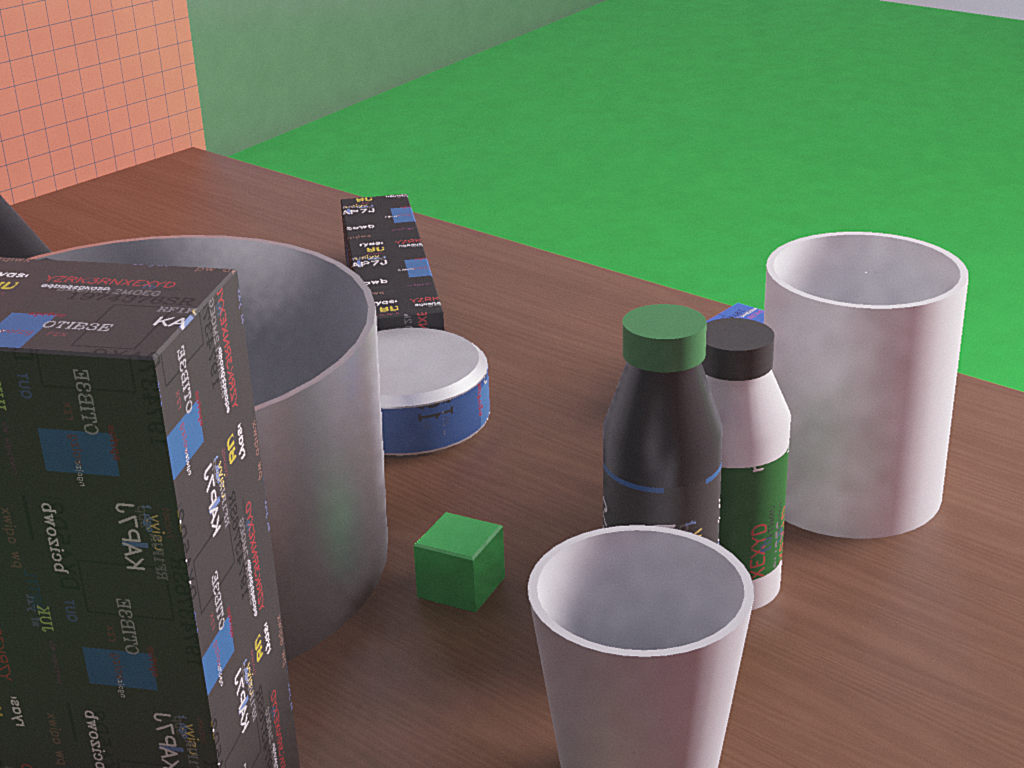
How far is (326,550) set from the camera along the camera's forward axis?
1.905ft

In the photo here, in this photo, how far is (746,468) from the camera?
57.2 centimetres

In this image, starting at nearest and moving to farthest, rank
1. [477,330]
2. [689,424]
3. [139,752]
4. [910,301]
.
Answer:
[139,752] → [689,424] → [910,301] → [477,330]

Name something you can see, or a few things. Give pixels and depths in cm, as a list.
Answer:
- can [430, 391]: 71.2 cm

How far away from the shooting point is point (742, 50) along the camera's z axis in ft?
15.567

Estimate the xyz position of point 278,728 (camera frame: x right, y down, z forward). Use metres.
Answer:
(-0.075, 0.111, 0.474)

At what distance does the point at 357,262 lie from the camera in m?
0.847

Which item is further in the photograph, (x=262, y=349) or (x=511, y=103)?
(x=511, y=103)

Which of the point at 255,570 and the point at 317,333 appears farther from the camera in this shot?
the point at 317,333

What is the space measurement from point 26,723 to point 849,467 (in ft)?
1.174

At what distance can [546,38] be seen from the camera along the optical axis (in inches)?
195.40

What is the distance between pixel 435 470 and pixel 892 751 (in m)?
0.270

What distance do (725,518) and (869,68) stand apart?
418.2 cm

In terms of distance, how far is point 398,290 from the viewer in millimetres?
809

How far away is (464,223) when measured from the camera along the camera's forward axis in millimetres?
3441

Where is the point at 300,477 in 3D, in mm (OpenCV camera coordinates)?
(-80, 35, 555)

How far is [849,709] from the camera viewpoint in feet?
1.798

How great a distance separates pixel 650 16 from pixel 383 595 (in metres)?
4.809
